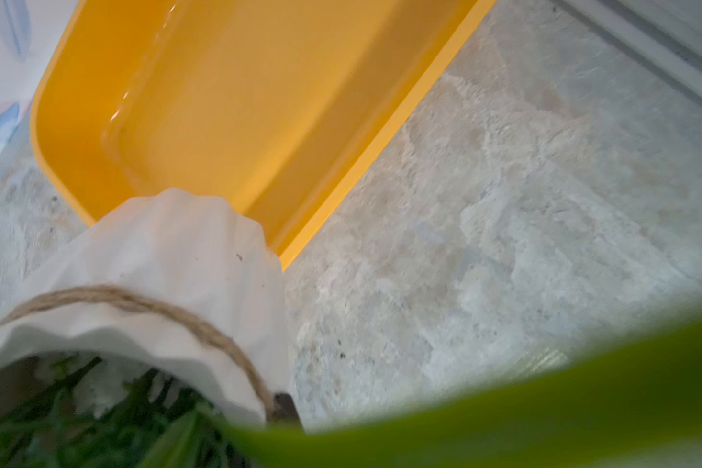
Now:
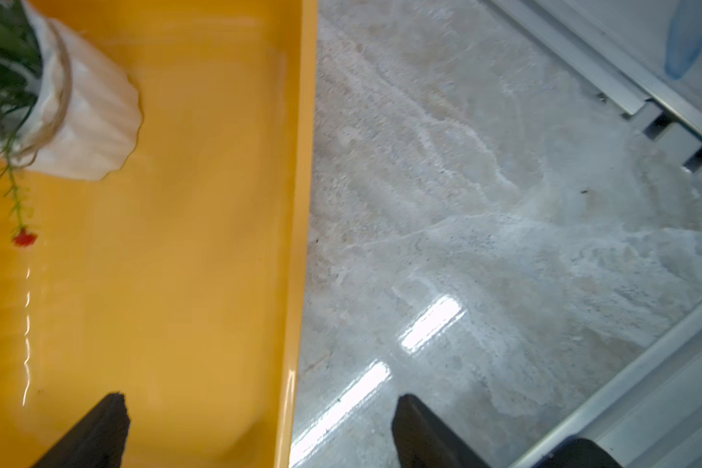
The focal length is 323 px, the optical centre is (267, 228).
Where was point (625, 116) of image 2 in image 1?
out of view
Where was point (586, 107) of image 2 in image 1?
out of view
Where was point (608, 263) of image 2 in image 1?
out of view
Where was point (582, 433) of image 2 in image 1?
out of view
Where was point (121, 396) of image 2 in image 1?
on the gripper
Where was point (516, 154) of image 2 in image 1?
out of view
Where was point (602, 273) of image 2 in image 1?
out of view
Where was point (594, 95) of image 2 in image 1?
out of view
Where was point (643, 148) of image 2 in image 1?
out of view
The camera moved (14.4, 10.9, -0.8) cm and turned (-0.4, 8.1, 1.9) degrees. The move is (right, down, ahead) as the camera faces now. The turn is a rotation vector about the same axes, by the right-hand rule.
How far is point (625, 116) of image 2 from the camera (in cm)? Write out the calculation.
Match in image 1: out of view, so can't triangulate
Estimated depth: about 21.8 cm
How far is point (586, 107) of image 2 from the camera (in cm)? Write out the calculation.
Match in image 1: out of view, so can't triangulate
Estimated depth: about 22.2 cm
